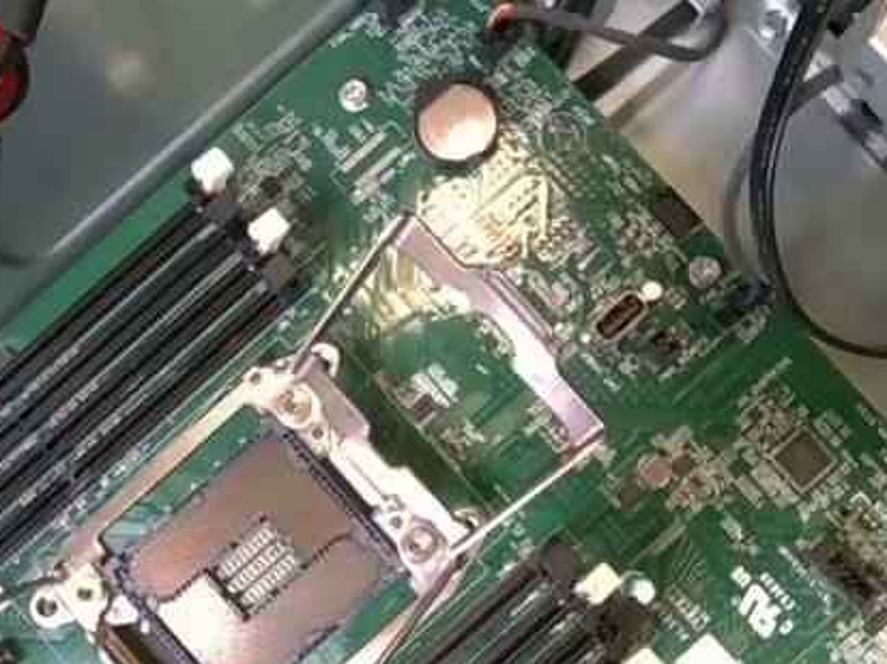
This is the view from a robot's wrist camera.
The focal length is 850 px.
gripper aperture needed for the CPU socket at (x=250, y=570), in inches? 2.3
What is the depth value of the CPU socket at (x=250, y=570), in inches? 8.4
